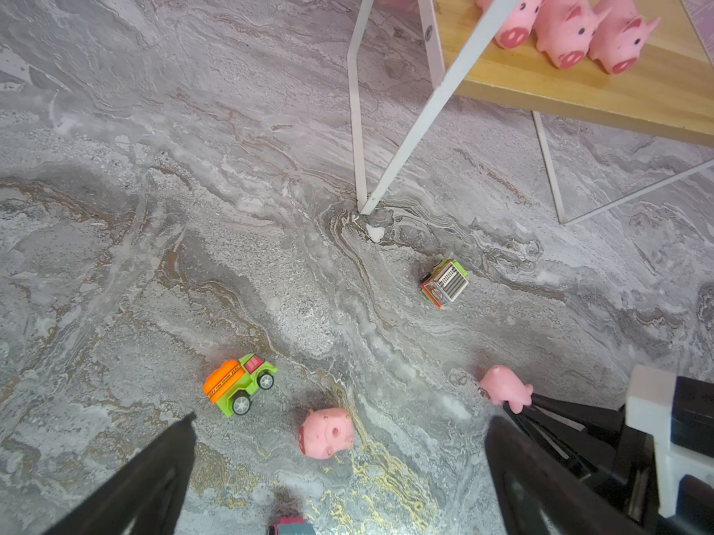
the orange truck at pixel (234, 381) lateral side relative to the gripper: Left
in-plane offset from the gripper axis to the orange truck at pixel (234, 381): Left 3.1 inches / down 3.4 inches
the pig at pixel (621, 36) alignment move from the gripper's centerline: Right 7.4 inches / up 4.9 inches
